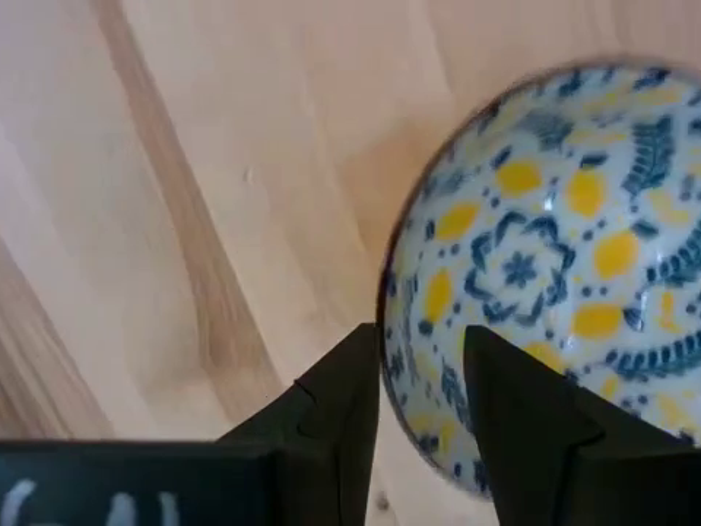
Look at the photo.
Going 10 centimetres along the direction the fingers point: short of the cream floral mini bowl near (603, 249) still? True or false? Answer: False
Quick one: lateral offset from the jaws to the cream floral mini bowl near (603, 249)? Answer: Looks like 6.5 centimetres to the right.
